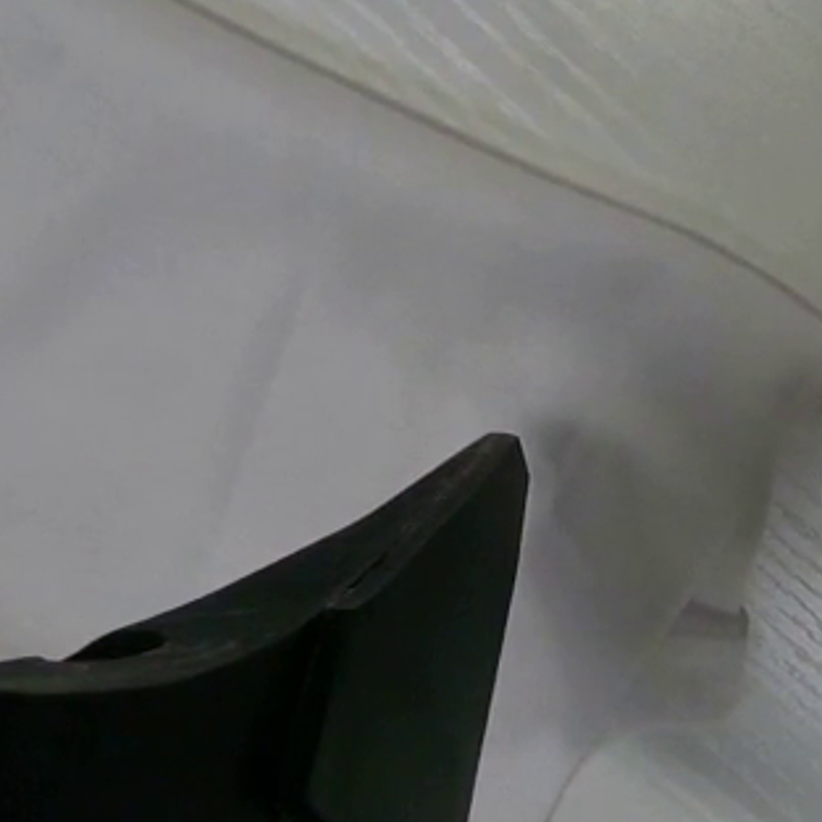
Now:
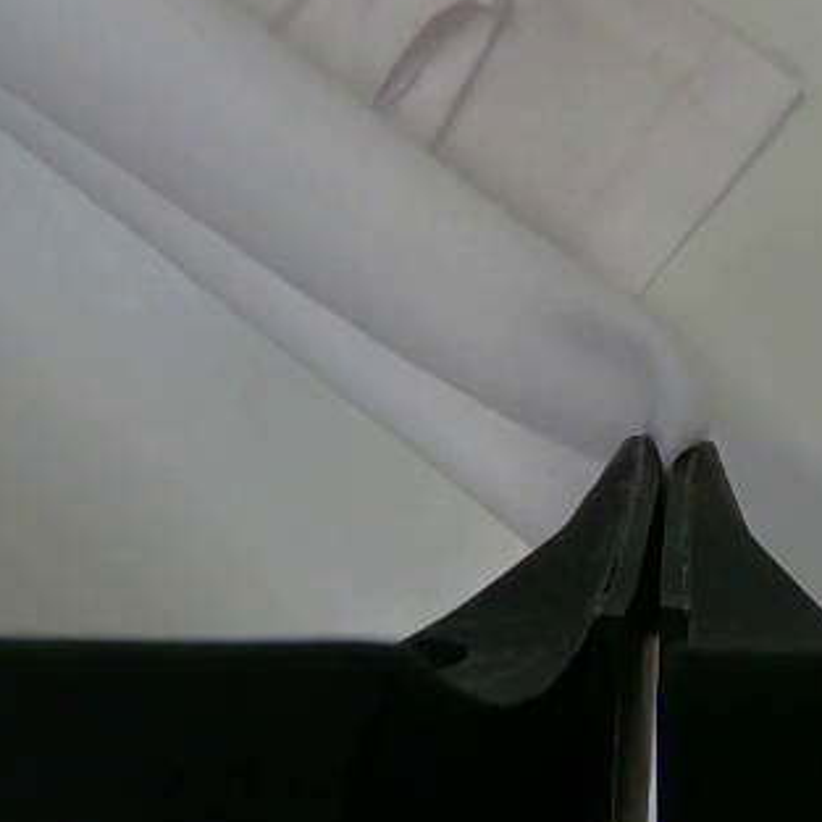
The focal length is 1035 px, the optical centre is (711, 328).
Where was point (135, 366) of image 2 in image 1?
out of view
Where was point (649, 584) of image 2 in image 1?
on the gripper
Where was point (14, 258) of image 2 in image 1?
out of view
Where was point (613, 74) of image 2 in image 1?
hidden
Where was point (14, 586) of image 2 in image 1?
out of view
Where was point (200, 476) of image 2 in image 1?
out of view
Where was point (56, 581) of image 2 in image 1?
out of view
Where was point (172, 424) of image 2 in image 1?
out of view
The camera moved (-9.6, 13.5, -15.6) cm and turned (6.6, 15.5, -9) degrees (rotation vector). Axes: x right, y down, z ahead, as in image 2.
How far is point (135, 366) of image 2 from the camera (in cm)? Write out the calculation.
In image 1: out of view, so can't triangulate
Depth by eye: about 31.0 cm
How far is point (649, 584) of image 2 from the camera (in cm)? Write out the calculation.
In image 1: it moves with the camera, so can't triangulate
Depth by eye: about 9.8 cm
